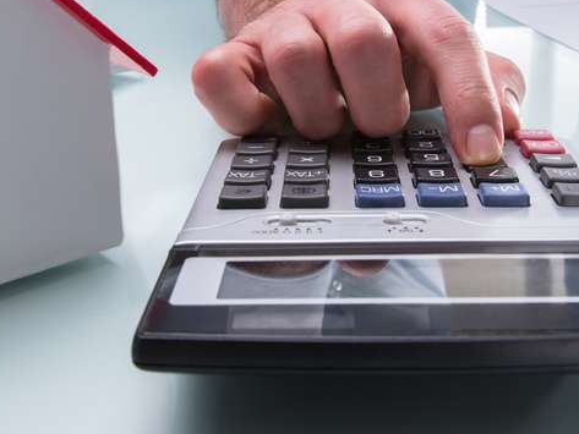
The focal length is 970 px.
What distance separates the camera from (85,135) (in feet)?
0.95

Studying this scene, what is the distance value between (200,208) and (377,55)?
3.7 inches

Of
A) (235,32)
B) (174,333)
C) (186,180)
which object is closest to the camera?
(174,333)

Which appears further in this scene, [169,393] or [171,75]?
[171,75]

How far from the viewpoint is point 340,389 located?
0.78ft

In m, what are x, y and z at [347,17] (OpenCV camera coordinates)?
(0.02, -0.07, 0.35)

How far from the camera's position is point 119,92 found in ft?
1.60

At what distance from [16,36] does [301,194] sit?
95 mm

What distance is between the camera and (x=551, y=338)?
0.21 metres

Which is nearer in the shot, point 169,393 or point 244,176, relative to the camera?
point 169,393

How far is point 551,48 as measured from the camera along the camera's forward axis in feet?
1.87

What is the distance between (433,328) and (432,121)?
180 millimetres

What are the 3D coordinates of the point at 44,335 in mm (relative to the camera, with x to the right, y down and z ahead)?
(-66, 32, 267)

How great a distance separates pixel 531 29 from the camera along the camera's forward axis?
24.0 inches

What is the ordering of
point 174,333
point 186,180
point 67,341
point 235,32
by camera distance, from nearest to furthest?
point 174,333
point 67,341
point 186,180
point 235,32

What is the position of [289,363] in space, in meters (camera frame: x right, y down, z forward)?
(0.00, 0.03, 0.22)

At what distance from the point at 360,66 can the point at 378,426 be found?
155mm

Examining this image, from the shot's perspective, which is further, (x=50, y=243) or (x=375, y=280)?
(x=50, y=243)

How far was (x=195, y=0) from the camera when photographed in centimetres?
69

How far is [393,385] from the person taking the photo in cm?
24

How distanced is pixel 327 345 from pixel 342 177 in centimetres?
11

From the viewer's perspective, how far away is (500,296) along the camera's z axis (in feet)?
0.77

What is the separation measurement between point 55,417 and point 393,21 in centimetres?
20
